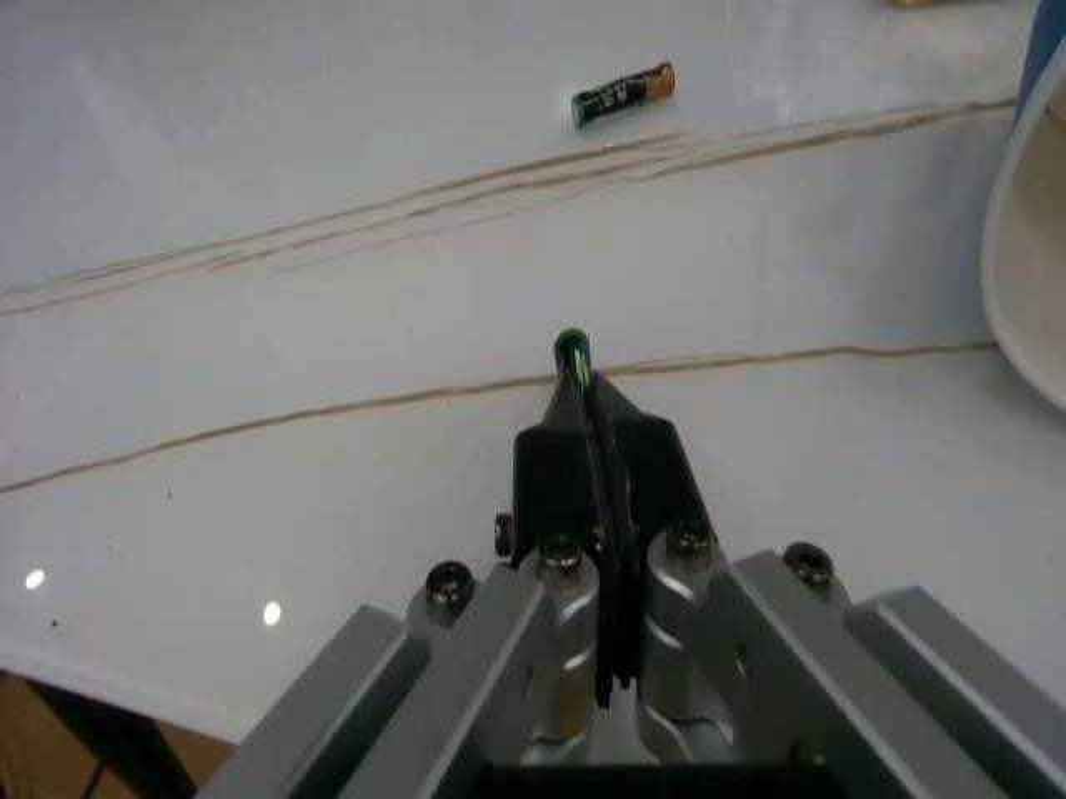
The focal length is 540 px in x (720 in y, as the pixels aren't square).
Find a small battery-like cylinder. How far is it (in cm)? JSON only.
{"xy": [622, 94], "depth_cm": 21.7}
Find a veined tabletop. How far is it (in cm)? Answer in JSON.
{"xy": [250, 433], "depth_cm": 15.9}
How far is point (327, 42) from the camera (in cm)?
30.4
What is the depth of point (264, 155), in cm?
24.4
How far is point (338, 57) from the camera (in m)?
0.291
